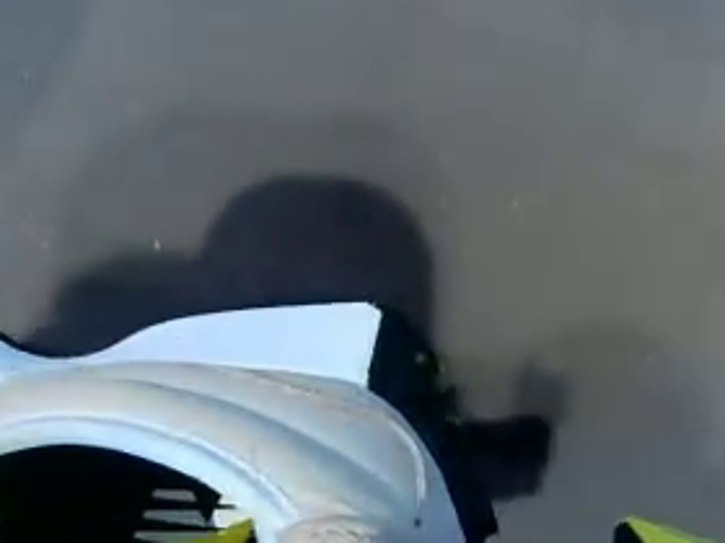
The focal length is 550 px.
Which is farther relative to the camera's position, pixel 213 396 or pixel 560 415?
pixel 560 415

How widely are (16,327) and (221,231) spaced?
0.082m

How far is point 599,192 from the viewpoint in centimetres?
16.4

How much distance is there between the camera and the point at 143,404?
8.5 cm

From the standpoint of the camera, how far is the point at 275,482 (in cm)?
7.8

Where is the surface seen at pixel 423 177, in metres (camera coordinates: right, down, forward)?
(0.018, -0.029, 0.162)

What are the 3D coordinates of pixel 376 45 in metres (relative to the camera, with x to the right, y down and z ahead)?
(0.002, -0.071, 0.160)

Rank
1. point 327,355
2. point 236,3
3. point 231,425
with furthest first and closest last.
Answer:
point 236,3
point 327,355
point 231,425

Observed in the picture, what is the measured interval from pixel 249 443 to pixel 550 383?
116mm

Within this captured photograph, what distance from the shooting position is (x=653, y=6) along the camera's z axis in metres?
0.162

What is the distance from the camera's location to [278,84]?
0.160m

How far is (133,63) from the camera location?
0.517 ft

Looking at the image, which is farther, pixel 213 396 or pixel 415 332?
pixel 415 332

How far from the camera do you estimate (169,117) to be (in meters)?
0.159

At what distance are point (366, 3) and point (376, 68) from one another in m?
0.023

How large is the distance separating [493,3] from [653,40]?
6.0cm

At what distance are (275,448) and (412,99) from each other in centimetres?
11.6

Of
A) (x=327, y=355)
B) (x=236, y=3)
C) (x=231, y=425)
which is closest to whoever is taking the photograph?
(x=231, y=425)

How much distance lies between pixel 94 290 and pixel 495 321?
0.128 metres

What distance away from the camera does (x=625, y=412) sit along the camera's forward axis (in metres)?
0.169

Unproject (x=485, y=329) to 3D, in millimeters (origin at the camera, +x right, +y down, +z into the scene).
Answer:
(38, 18, 165)

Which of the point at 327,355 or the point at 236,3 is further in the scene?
the point at 236,3

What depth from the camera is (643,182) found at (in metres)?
0.165
